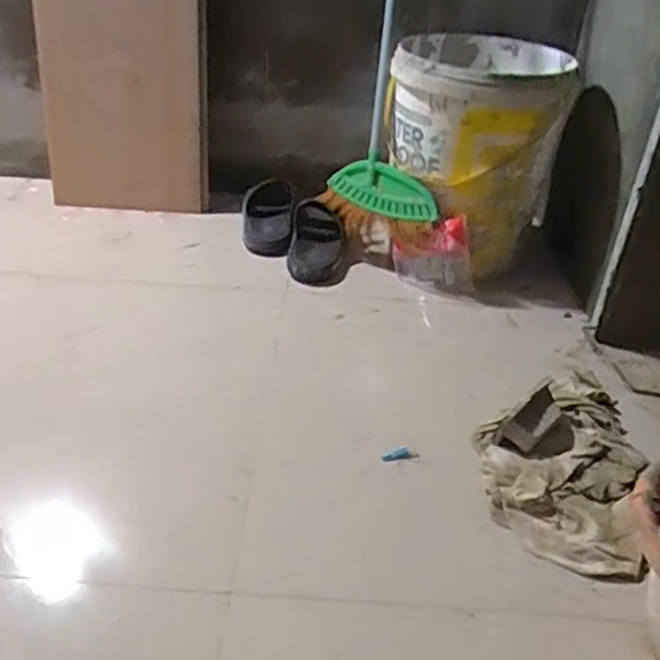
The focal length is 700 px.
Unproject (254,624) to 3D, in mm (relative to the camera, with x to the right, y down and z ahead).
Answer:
(-74, 289, 687)

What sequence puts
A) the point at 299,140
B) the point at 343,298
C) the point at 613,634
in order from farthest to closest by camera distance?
the point at 299,140
the point at 343,298
the point at 613,634

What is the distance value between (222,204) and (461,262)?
2.046ft

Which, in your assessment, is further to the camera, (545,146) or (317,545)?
(545,146)

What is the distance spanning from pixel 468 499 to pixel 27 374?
67.1cm

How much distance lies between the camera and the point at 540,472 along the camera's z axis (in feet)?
2.761

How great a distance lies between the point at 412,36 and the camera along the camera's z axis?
3.985 ft

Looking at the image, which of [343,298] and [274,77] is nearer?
[343,298]

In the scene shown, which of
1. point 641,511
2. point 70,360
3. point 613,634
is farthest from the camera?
point 70,360

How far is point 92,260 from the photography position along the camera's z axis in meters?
1.221

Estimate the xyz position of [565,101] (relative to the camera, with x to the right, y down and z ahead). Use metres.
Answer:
(0.365, -0.354, 1.089)

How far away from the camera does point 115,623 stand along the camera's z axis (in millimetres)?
671

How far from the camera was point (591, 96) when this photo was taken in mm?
1249

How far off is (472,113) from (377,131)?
0.214 metres

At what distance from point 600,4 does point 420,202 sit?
0.455m

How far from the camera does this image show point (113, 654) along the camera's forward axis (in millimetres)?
646

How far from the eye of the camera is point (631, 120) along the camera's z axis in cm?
109.8

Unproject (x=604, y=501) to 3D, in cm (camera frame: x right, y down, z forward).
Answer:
(32.1, 20.1, 82.1)

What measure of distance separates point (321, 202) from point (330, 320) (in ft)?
0.860

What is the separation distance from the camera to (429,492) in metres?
0.830

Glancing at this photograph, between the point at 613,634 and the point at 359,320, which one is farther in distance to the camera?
the point at 359,320

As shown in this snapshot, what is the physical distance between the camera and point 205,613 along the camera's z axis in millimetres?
690

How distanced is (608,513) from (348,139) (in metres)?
0.907
